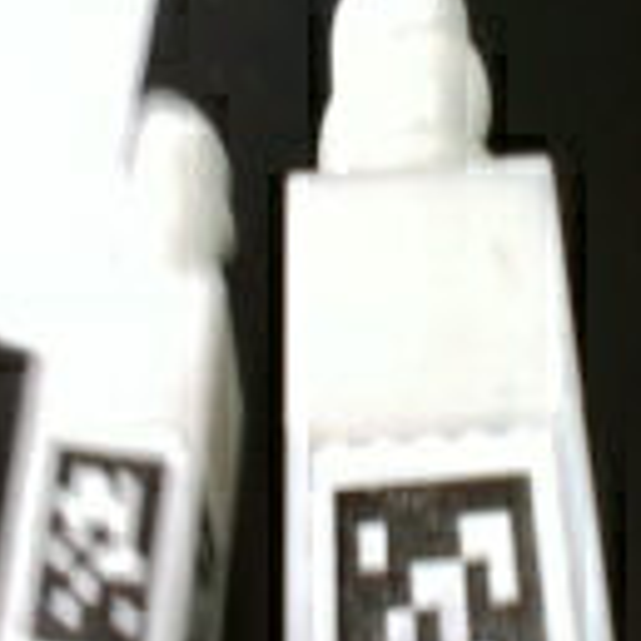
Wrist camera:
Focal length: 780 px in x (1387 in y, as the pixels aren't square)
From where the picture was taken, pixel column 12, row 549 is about 13 centimeters away.
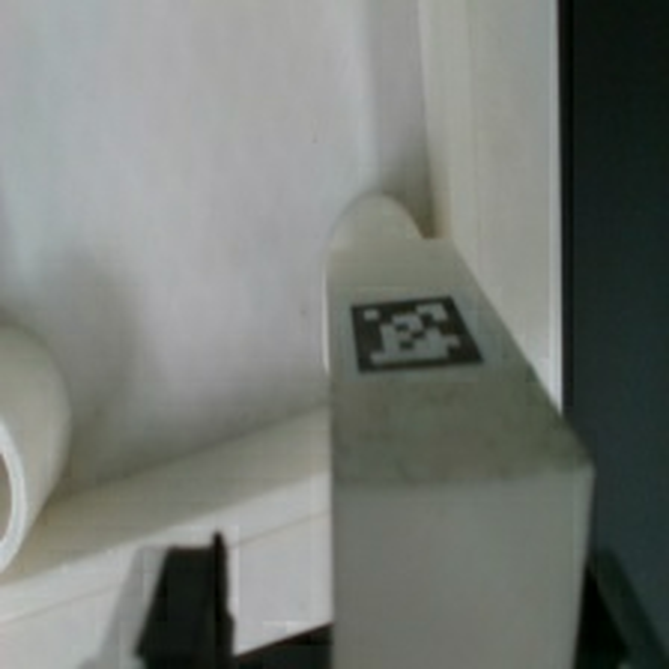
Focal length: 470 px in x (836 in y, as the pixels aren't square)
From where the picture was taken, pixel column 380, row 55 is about 13 centimeters away.
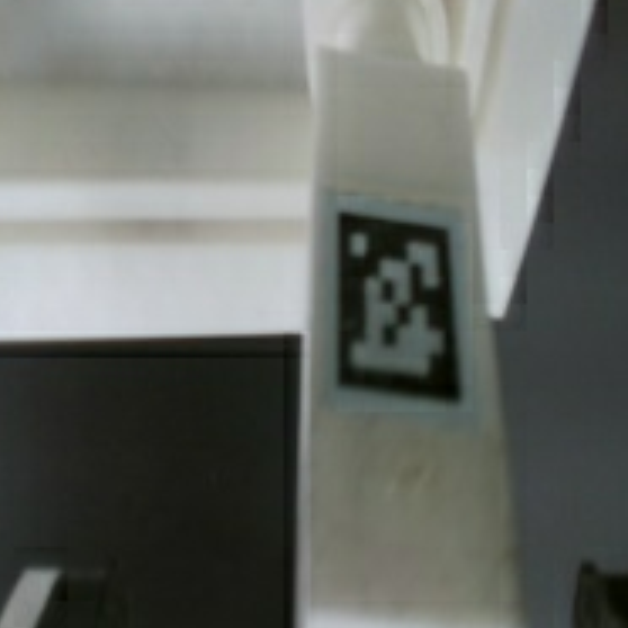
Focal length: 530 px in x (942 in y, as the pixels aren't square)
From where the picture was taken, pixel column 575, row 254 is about 20 centimeters away.
